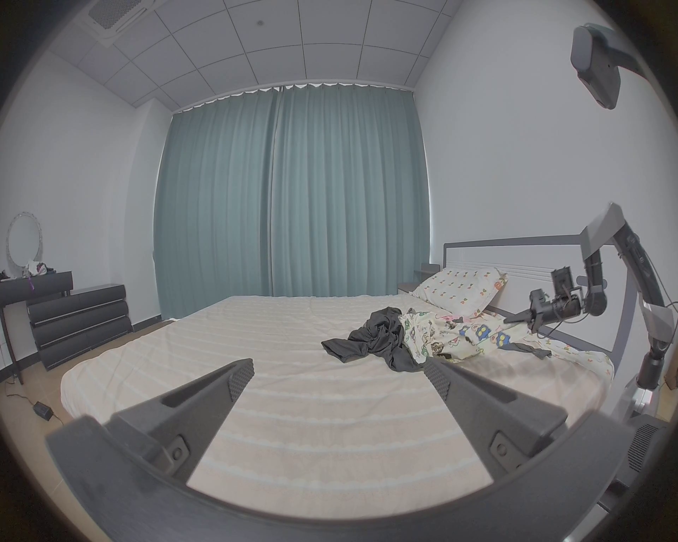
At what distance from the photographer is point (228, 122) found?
5.292ft

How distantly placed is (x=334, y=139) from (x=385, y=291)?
1.708m

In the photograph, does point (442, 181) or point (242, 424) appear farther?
point (442, 181)

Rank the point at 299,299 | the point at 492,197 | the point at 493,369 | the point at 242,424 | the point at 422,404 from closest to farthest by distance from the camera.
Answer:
1. the point at 242,424
2. the point at 422,404
3. the point at 493,369
4. the point at 492,197
5. the point at 299,299

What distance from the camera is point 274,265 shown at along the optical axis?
1.783 meters

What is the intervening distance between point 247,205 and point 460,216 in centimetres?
200.6

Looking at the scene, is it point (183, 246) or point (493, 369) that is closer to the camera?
point (493, 369)

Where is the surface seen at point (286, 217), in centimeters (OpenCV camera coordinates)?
(-51.3, -53.2, 175.1)

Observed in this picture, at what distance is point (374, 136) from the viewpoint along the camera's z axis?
1.712 metres

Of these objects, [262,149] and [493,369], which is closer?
[493,369]

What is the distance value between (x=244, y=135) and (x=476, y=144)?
7.441 ft

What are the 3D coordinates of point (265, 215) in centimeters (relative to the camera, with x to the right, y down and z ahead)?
(-73.6, -55.9, 174.0)

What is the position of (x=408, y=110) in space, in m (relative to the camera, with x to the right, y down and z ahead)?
(0.866, -1.941, 1.690)

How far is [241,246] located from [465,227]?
6.811 feet

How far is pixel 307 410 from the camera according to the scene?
364mm

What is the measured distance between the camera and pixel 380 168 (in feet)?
5.721

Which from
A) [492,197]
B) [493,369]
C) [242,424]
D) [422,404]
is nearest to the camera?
[242,424]

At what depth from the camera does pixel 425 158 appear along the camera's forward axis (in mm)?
1741

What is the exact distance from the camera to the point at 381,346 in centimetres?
60.7

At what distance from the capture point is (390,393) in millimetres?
412

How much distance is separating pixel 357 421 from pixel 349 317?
0.697m

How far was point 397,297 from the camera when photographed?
1473mm

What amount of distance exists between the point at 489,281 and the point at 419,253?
105.1 cm
